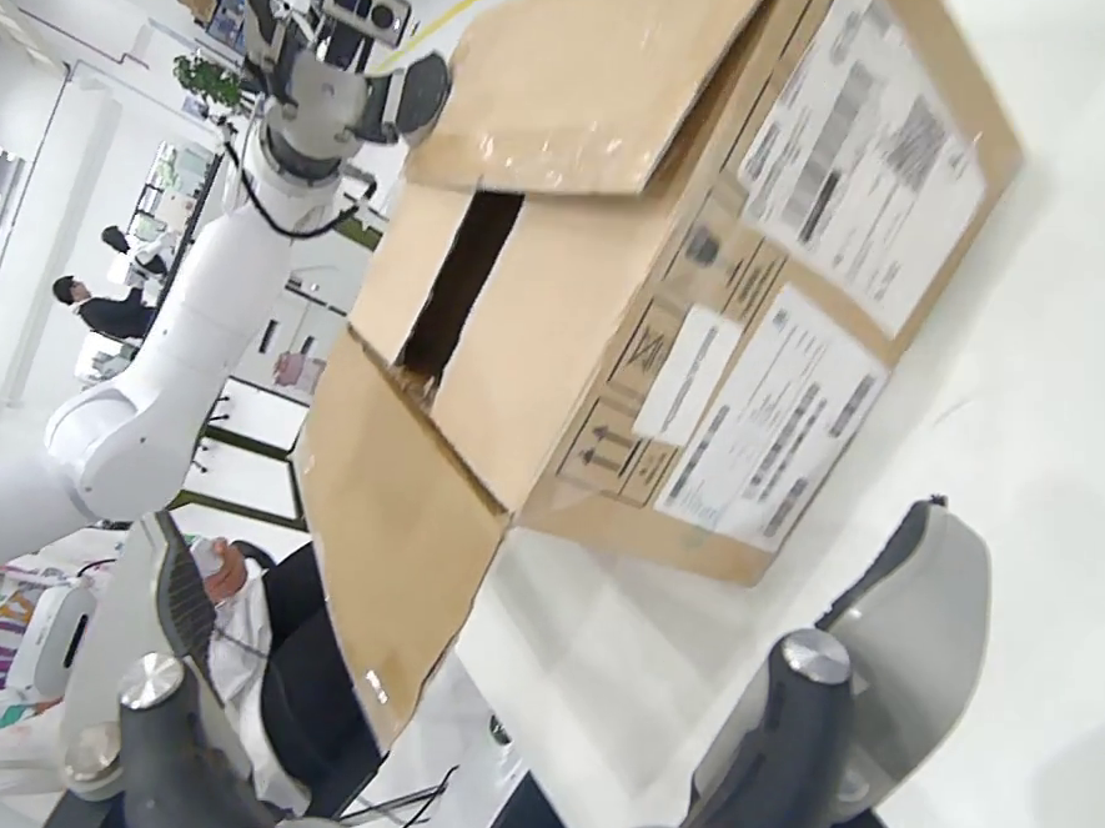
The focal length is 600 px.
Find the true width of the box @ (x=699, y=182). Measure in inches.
About 17.3 in, judging by the image.

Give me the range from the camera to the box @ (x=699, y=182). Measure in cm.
19.3 cm.

